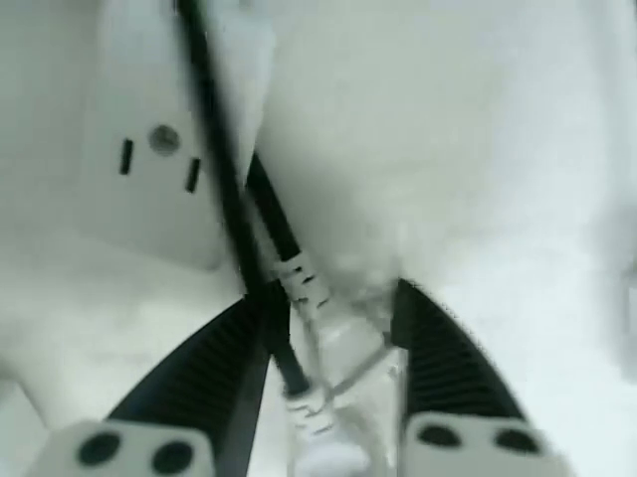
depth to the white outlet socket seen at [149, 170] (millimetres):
98
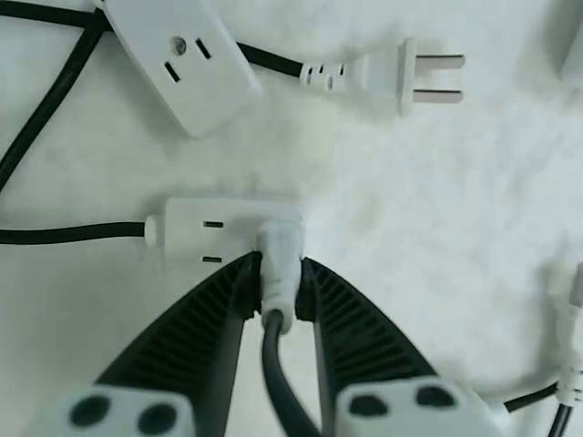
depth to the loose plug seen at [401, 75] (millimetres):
136
